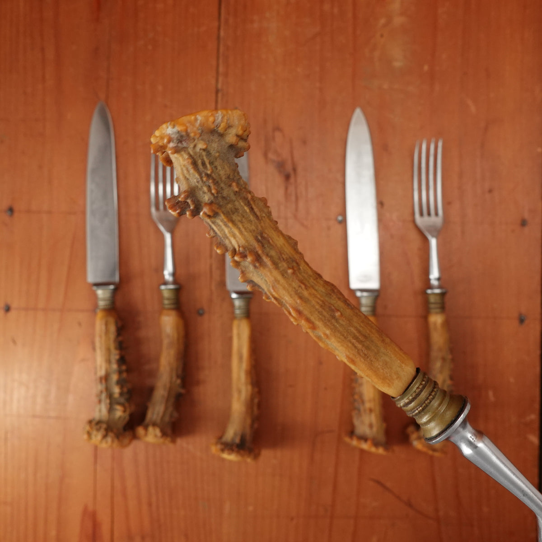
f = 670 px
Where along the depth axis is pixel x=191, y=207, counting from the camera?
26.7 cm
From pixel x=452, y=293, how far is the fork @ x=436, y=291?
2.3 cm
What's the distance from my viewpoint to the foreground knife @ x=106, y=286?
45.0 cm
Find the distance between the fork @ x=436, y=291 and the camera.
44.5 cm
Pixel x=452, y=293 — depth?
46.2 cm
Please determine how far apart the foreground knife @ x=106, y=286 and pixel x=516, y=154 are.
29.4 cm
